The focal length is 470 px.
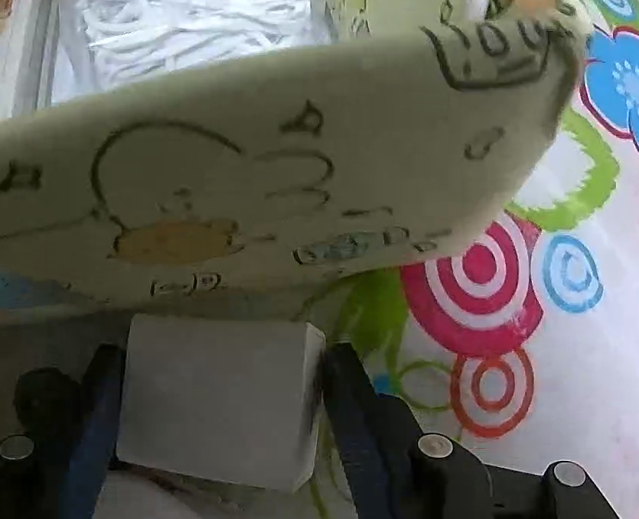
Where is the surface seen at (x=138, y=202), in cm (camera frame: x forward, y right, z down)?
(5.4, -2.2, -0.7)

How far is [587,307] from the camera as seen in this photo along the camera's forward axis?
14.5 centimetres

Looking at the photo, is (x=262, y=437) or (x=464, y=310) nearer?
(x=262, y=437)

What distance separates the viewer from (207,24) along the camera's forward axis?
131 mm

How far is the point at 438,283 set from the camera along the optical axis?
5.65 inches

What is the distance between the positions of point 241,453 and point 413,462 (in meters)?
0.041

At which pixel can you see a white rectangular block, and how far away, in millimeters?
[220, 402], 101 millimeters

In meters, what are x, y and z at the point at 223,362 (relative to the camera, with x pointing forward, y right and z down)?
(0.103, -0.021, 0.023)

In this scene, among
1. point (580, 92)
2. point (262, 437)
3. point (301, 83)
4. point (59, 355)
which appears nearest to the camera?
point (301, 83)

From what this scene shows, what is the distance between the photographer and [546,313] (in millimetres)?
143

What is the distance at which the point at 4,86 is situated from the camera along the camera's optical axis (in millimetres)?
116

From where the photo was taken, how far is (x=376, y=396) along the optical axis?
0.317 feet

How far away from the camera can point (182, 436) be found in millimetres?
100

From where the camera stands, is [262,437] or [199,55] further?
[199,55]

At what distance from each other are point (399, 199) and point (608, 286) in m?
0.122

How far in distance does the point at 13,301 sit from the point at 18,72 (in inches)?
3.24

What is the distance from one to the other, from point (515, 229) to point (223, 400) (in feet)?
0.355

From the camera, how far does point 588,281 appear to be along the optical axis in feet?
0.483
